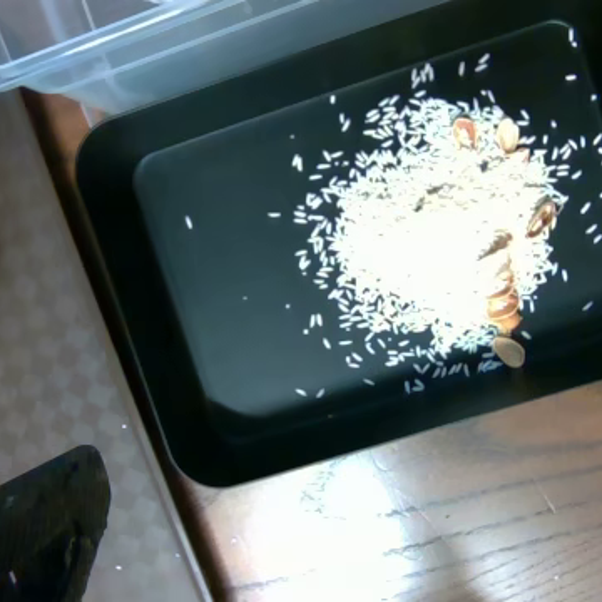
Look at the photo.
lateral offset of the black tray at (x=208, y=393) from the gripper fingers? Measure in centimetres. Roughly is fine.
left 9cm

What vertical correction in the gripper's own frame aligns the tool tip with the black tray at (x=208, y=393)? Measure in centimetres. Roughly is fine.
down 10cm

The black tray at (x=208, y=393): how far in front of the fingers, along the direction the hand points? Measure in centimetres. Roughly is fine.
18cm

